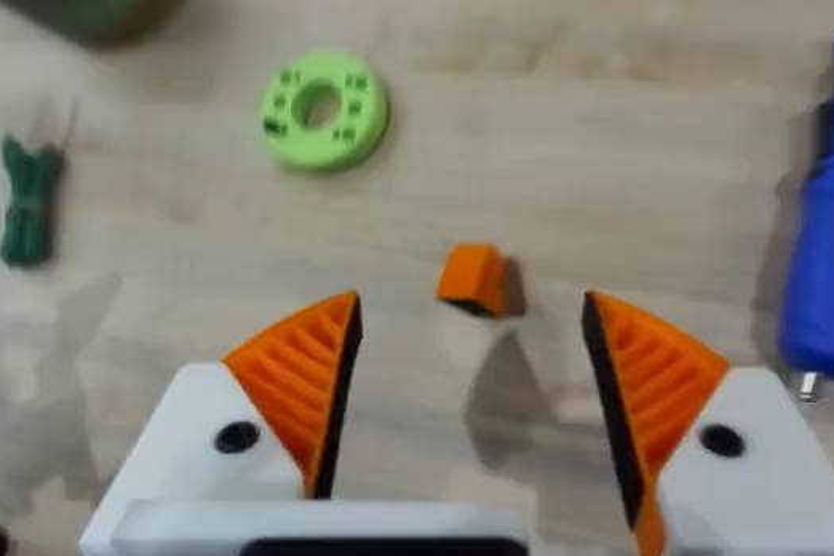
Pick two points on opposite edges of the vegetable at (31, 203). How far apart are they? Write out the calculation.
Real size ≈ 9.0 cm
Edge pixels: (31, 266), (32, 149)
Size in pixels = √((32 - 31)² + (266 - 149)²) = 117 px
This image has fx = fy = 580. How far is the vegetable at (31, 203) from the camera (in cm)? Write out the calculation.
Depth = focal length · real size / size in pixels = 580 · 9.0 / 117 = 44.6 cm
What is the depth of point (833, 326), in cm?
28.5
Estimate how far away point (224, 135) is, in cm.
43.5
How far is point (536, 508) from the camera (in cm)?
34.0
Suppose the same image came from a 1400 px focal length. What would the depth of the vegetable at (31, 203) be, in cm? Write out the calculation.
Depth = focal length · real size / size in pixels = 1400 · 9.0 / 117 = 107.7 cm
